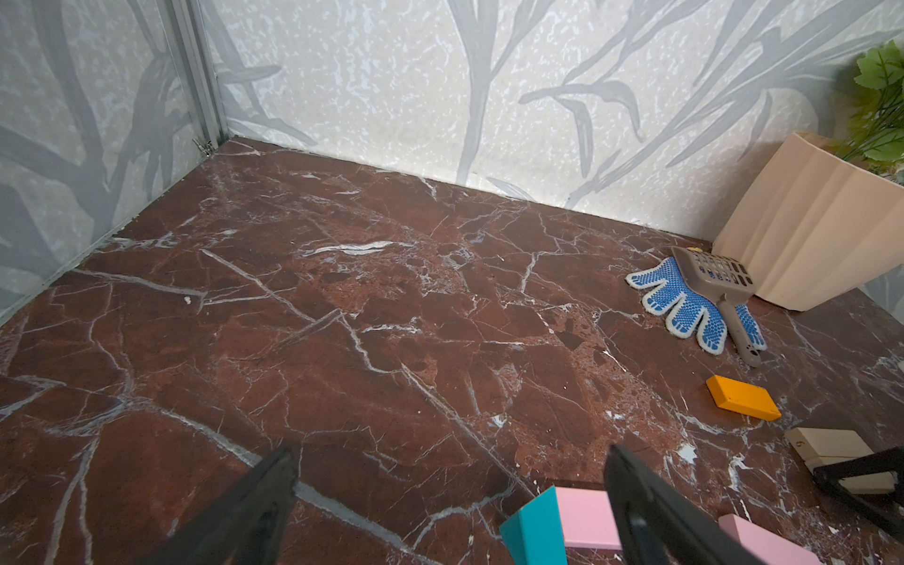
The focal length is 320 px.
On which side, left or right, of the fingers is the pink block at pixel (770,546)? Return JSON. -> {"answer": "right"}
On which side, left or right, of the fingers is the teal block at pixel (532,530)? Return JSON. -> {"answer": "right"}
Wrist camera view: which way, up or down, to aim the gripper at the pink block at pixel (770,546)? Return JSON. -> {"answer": "down"}
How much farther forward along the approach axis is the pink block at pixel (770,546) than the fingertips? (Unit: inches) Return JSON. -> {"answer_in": 2.3}
